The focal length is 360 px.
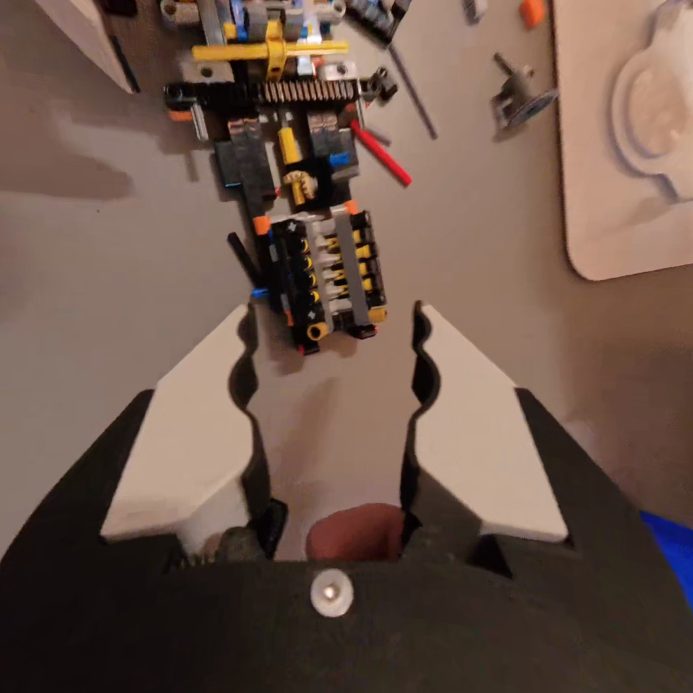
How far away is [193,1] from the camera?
162 mm

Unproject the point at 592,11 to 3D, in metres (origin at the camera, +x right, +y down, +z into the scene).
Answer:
(0.166, -0.226, 0.247)

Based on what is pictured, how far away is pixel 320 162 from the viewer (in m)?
0.181

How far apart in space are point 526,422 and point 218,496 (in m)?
0.067

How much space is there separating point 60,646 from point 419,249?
220 millimetres

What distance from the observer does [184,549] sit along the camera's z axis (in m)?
0.063

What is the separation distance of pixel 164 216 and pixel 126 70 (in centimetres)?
6.1

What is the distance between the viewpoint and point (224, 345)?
104 mm

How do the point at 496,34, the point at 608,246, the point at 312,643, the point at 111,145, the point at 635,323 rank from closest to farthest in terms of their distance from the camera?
1. the point at 312,643
2. the point at 111,145
3. the point at 496,34
4. the point at 608,246
5. the point at 635,323

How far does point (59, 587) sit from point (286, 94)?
19.6cm

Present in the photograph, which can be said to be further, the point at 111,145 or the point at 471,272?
the point at 471,272

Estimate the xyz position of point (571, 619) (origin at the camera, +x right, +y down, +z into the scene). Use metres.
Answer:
(0.031, 0.038, 0.052)

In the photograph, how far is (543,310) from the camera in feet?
0.867

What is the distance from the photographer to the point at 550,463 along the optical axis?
0.074 meters

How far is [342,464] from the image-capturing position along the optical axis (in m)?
0.222

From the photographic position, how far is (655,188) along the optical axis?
0.285 m

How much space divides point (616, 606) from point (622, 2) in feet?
1.227

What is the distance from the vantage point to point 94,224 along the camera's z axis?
0.166 meters

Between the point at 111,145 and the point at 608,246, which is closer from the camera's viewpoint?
the point at 111,145

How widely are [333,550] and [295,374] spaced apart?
11.2 cm

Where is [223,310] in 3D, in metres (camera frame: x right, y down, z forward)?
(-0.065, -0.019, 0.190)

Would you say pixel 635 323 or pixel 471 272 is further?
pixel 635 323

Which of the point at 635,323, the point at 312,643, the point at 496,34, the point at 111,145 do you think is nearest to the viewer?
the point at 312,643
